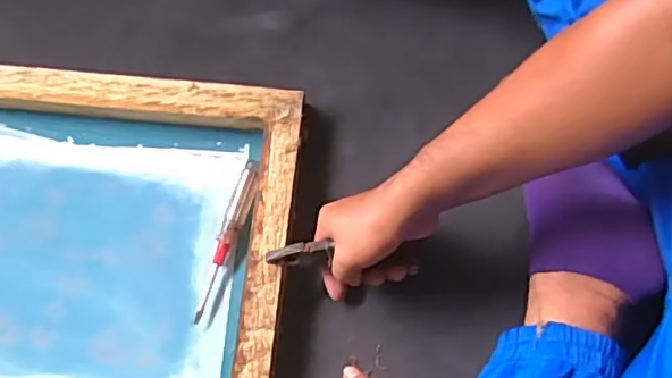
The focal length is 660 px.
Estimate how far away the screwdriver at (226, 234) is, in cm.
65.6
